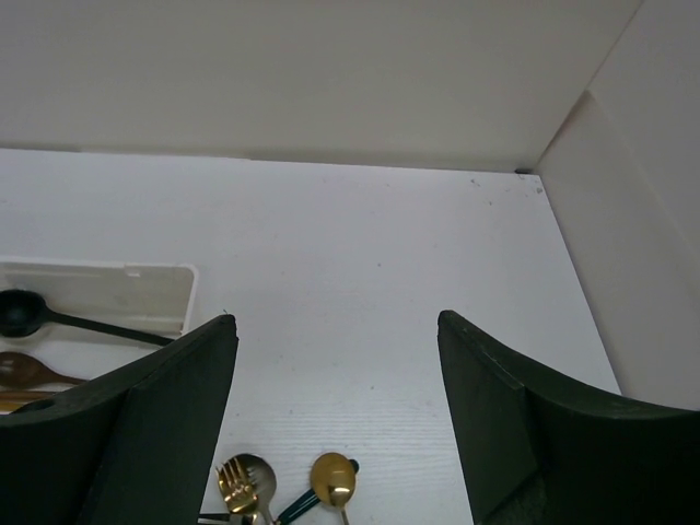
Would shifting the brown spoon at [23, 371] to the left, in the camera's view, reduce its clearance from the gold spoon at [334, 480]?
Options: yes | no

no

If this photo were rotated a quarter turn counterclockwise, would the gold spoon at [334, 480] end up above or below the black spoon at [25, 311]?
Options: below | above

above

